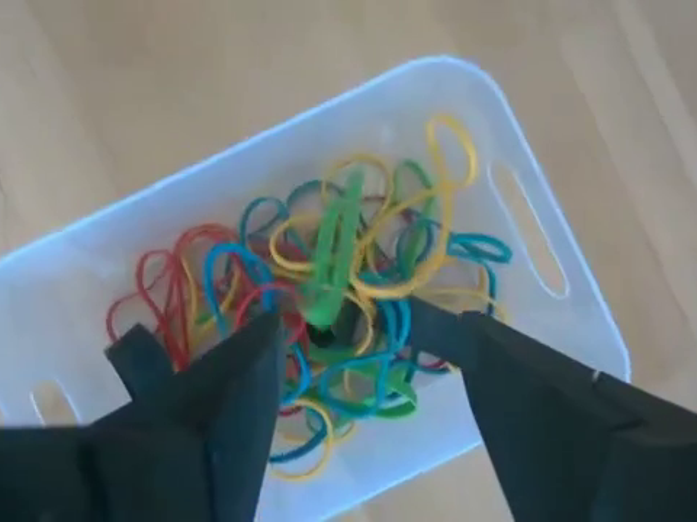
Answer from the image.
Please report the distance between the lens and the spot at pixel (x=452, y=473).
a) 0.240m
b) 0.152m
a) 0.240m
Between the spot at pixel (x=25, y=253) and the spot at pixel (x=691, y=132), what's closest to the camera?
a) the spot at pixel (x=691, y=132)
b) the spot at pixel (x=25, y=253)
b) the spot at pixel (x=25, y=253)
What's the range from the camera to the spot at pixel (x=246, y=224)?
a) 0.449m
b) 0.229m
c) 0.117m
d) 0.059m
b) 0.229m
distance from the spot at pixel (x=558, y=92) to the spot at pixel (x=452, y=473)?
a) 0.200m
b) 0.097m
a) 0.200m
